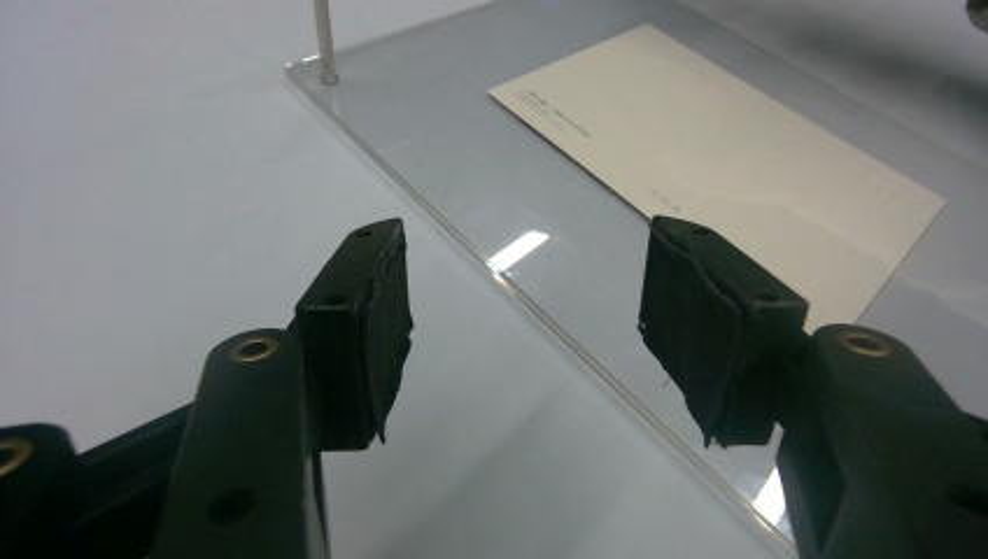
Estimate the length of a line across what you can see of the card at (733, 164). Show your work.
True size ≈ 18.3 cm
Edges: (576, 54), (889, 274)
Size in pixels = √((889 − 576)² + (274 − 54)²) = 383 px
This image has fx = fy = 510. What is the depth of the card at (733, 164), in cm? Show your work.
Depth = focal length × true size / size in pixels = 510 × 18.3 / 383 = 24.4 cm
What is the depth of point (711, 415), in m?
0.08
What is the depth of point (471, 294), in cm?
17.4
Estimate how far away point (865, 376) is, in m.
0.07
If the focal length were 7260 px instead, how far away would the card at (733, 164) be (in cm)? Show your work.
Depth = focal length × true size / size in pixels = 7260 × 18.3 / 383 = 346.9 cm
